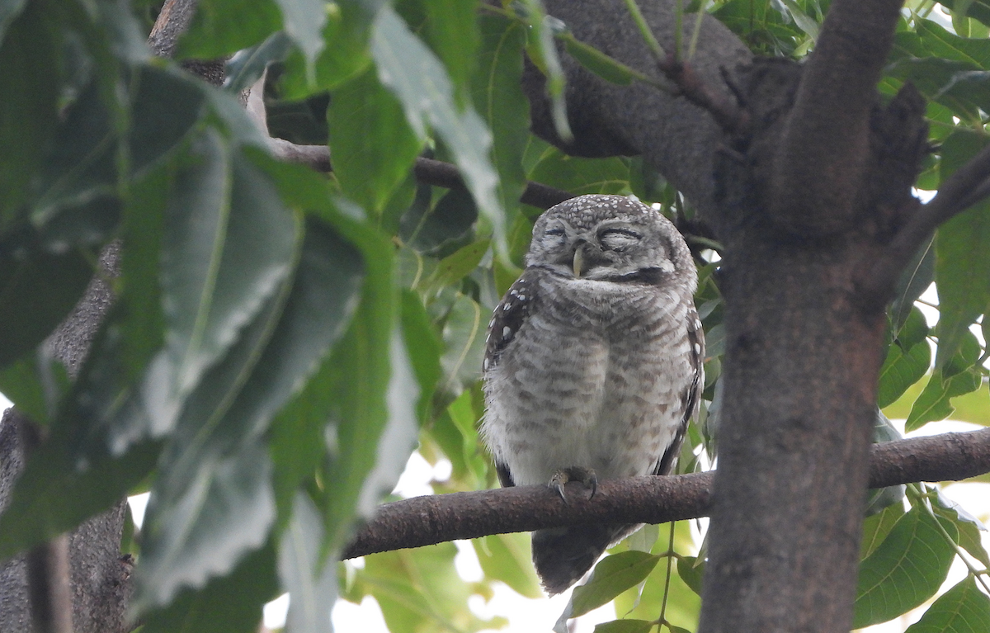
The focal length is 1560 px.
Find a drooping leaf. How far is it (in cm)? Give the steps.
Pixel: (256, 409)
Opposite edges: (160, 588), (341, 240)
Apparent size = √((341 - 160)² + (588 - 240)²) = 392 px
True size ≈ 9.5 cm
Depth = focal length × true size / apparent size = 1560 × 9.5 / 392 = 37.8 cm
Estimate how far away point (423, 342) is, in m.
0.40
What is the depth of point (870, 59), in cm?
45.7
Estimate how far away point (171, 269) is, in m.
0.38
